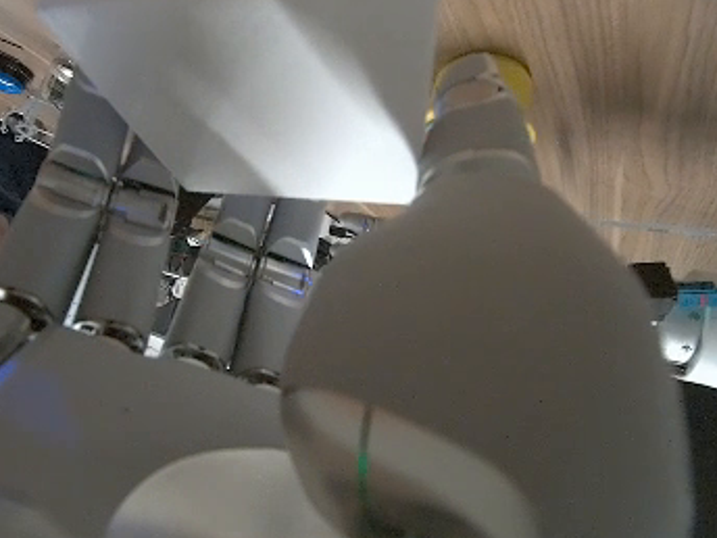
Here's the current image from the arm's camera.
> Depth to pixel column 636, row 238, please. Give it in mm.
640 mm
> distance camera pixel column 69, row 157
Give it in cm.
9.7 cm
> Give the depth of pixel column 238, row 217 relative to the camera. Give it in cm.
13.1 cm
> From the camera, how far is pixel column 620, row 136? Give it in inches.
16.7 in
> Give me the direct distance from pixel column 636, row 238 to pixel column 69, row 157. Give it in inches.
26.5 in
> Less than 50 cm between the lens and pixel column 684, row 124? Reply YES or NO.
YES
